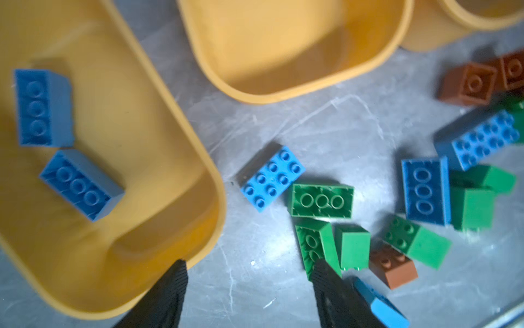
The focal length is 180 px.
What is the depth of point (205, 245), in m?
0.143
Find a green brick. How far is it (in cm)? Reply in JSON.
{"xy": [419, 243], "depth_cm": 18.5}
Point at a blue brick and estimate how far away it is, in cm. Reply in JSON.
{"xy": [73, 176], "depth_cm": 17.4}
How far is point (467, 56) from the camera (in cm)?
20.1
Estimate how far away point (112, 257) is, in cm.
19.3
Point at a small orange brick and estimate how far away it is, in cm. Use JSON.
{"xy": [392, 267], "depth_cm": 19.1}
